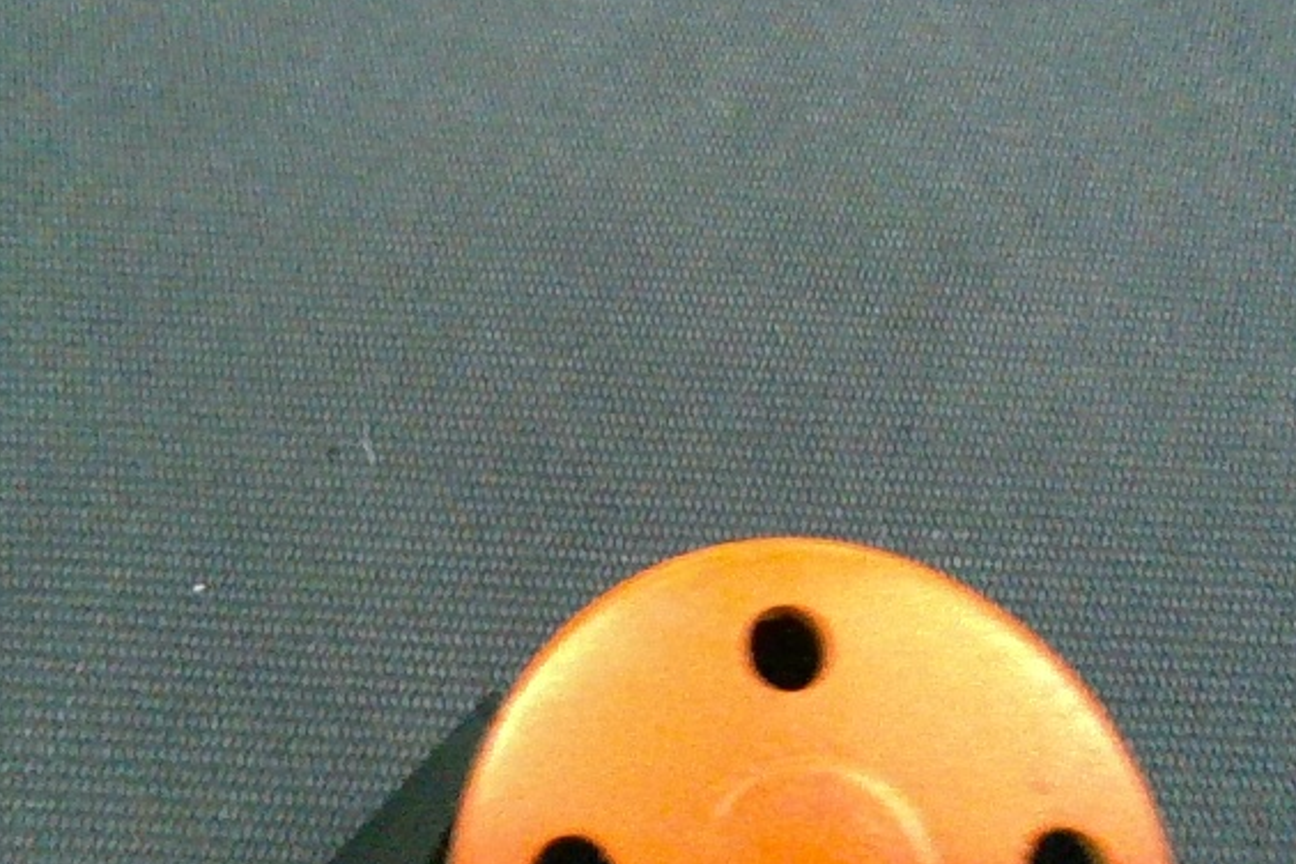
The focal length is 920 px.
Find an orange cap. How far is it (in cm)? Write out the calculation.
Position in the image: (793, 773)
Endpoints: (474, 769), (1136, 769)
Apparent size = 1136 - 474 = 662 px
Real size ≈ 4.9 cm
Depth = focal length * real size / apparent size = 920 * 4.9 / 662 = 6.8 cm
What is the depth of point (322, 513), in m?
0.142
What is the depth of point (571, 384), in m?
0.152
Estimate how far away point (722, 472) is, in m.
0.147
